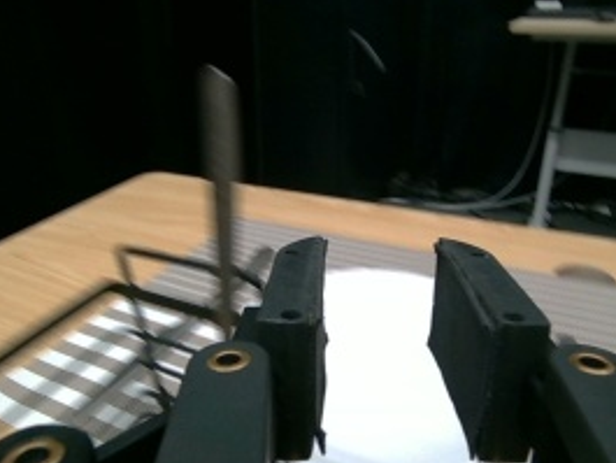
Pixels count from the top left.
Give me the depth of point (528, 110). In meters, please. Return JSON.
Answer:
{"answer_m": 1.858}
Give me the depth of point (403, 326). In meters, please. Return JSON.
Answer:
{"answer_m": 0.363}
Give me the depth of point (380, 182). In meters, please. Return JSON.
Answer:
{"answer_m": 2.019}
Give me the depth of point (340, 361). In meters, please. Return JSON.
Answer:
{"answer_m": 0.335}
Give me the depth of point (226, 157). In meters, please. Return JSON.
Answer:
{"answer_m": 0.150}
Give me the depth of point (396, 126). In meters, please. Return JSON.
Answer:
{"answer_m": 2.044}
